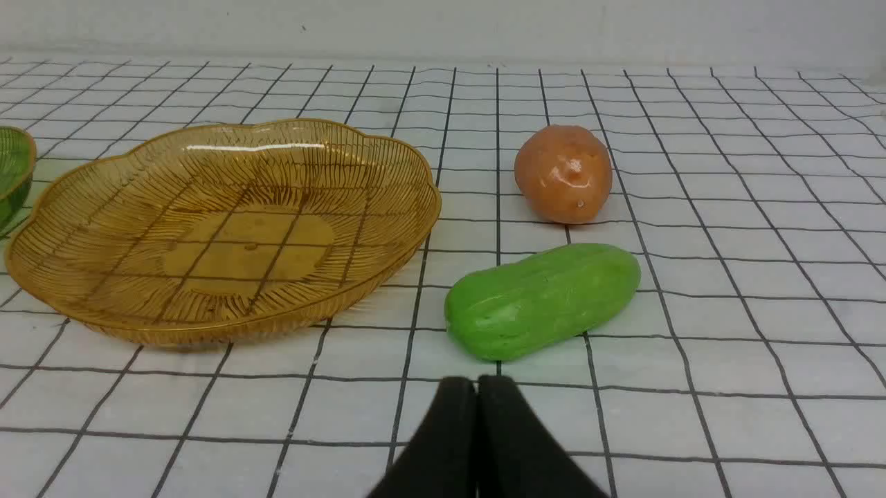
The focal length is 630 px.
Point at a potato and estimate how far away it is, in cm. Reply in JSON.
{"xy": [563, 173], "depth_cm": 40.9}
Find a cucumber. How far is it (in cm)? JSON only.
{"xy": [543, 299], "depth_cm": 32.2}
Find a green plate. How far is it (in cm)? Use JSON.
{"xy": [14, 167], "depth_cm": 43.8}
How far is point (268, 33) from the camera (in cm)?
73.7
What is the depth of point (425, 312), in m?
0.363
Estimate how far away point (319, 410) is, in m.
0.302
